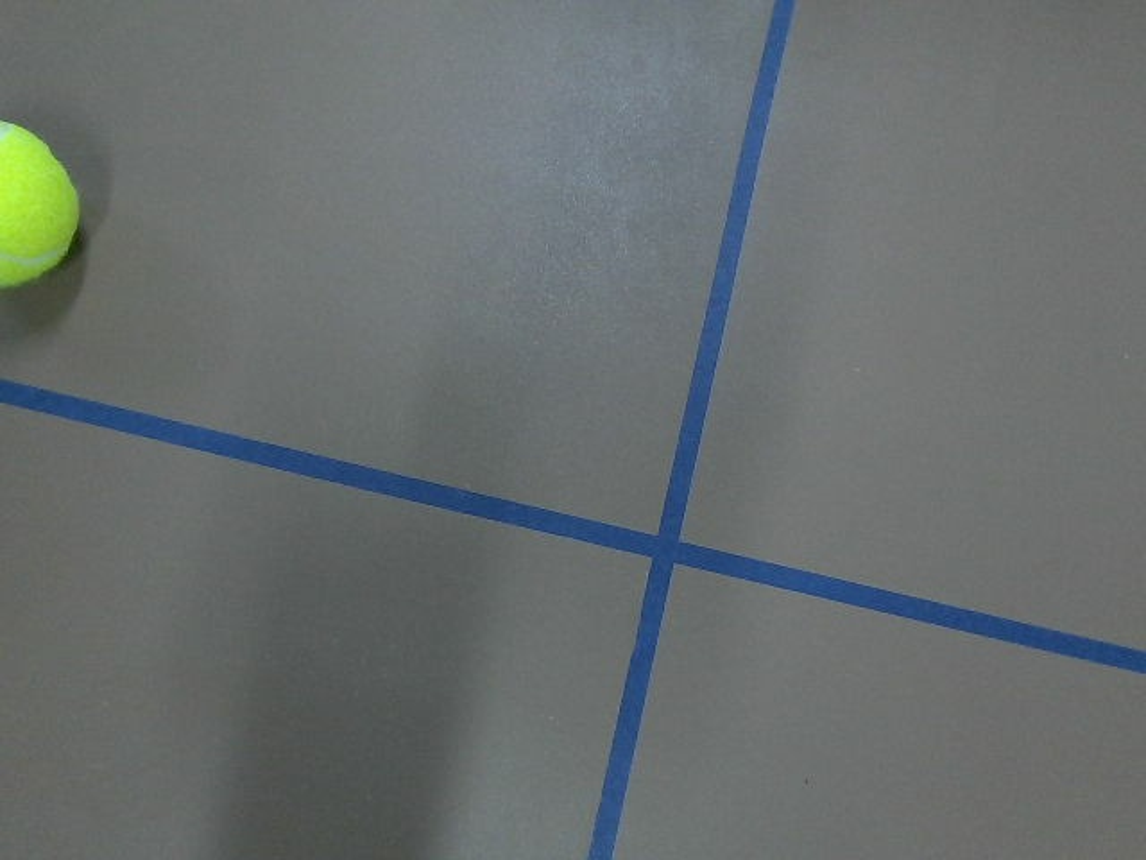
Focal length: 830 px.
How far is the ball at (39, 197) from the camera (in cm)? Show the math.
Physical span ≈ 5.3 cm
Opposite edges: (39, 140), (39, 275)
Span in the image = 275 - 140 = 135 px
Distance from the camera = focal length · physical span / span in the image = 830 · 5.3 / 135 = 32.6 cm
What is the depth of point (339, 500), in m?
0.365
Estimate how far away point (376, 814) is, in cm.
34.7
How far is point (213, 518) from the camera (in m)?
0.360
